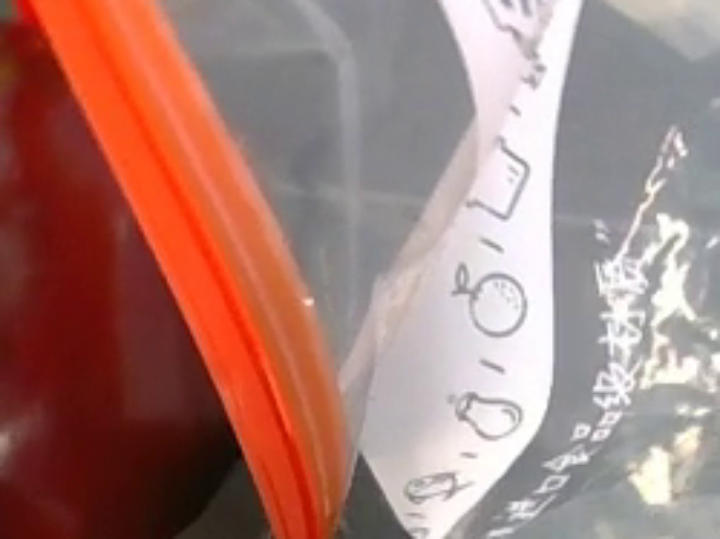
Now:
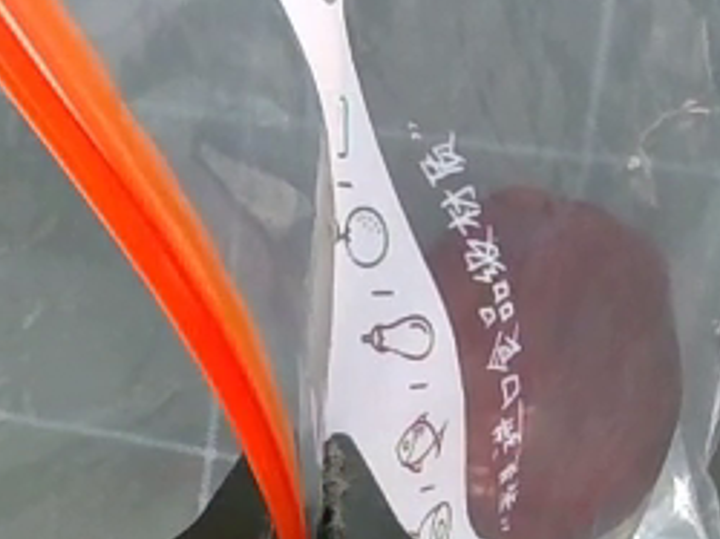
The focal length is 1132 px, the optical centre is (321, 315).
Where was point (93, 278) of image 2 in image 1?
hidden
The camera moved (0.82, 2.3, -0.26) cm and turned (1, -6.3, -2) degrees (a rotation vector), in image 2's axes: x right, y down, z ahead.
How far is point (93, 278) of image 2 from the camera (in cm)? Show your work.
In image 1: hidden, so can't triangulate
Estimated depth: about 37.3 cm
